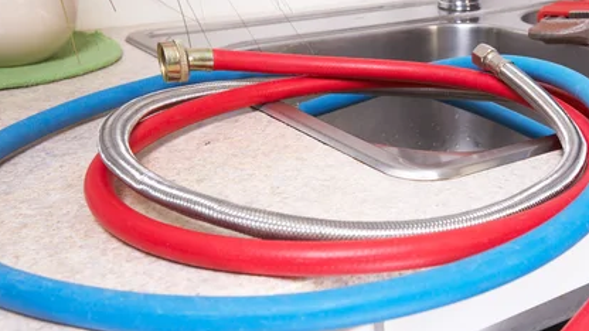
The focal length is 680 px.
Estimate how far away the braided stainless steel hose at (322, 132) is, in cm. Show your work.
Endpoints: (98, 144), (588, 147)
True size ≈ 29.9 cm
Apparent size = √((588 − 98)² + (147 − 144)²) = 490 px
Depth = focal length × true size / apparent size = 680 × 29.9 / 490 = 41.5 cm
